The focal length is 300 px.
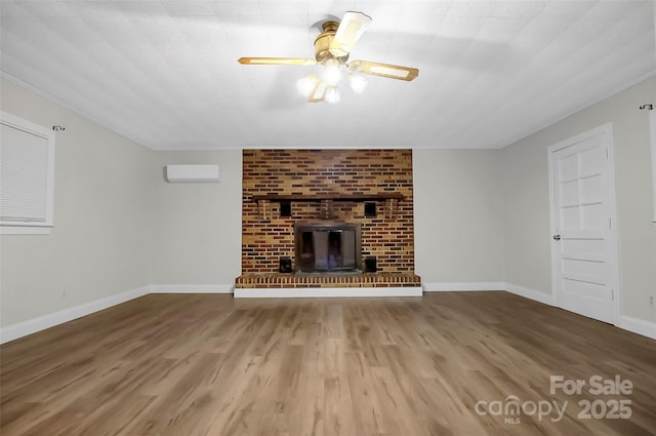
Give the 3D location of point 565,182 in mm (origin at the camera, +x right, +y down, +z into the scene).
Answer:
(2986, -451, 3826)

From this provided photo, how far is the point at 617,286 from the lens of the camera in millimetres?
3098

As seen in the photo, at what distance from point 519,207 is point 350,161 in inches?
108

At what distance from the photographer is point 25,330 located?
9.29 feet

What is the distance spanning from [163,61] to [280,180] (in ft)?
9.11

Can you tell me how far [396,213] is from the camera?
5152 millimetres

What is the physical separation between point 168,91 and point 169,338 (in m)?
2.37

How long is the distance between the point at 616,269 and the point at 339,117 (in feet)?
11.1

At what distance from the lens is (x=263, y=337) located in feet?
9.26

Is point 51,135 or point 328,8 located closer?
point 328,8

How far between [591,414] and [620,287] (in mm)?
2164

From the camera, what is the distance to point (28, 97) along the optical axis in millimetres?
2900

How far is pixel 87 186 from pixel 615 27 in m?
5.17

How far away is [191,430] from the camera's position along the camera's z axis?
57.9 inches

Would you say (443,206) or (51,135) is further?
(443,206)

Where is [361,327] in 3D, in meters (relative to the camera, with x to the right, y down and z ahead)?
(0.34, 1.11, 3.08)

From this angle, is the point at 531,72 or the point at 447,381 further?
the point at 531,72

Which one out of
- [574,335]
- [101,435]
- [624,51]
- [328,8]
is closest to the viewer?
[101,435]

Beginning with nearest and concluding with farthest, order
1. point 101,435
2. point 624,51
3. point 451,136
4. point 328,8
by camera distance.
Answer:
point 101,435, point 328,8, point 624,51, point 451,136

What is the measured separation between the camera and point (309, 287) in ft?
15.3

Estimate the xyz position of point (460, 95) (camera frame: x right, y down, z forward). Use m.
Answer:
(1.38, -1.26, 3.15)

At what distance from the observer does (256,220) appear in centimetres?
508

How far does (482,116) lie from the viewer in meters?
3.73
